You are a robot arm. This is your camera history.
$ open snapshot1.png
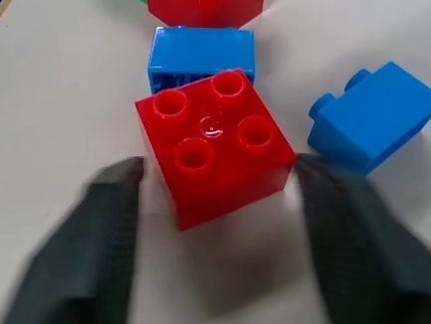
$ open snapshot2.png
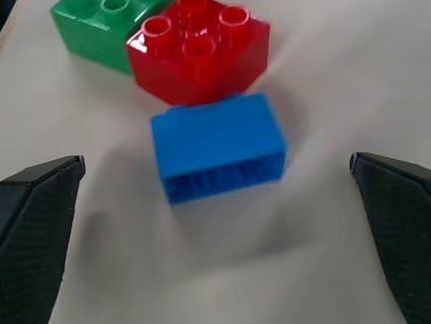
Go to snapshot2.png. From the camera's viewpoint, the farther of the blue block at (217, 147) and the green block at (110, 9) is the green block.
